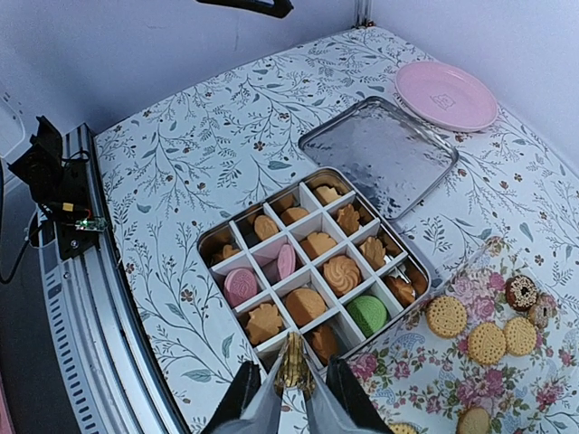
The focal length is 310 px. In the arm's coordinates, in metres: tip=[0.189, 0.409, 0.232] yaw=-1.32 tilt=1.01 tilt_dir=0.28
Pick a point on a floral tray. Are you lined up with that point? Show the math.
Floral tray: pixel (421, 379)
Spot straight below the gripper: (305, 384)
Offset right in the picture ~ 0.119 m
Offset up in the picture ~ -0.007 m
Picture right, in the arm's axes = (cos(yaw), sin(yaw)) = (cos(-1.32), sin(-1.32)) = (0.248, -0.969)
Picture up, in the arm's axes = (-sin(yaw), cos(yaw)) = (0.969, 0.248)
Move = offset right * picture right + offset up * picture up = 0.119 * (0.248, -0.969) + (-0.007) * (0.969, 0.248) = (0.023, -0.117) m
New position = tip + move = (0.189, 0.409) + (0.023, -0.117) = (0.212, 0.292) m
Distance to move = sqrt(0.023**2 + (-0.117)**2) = 0.119 m
Lined up (within 0.02 m)? 0.119 >= 0.02, so no
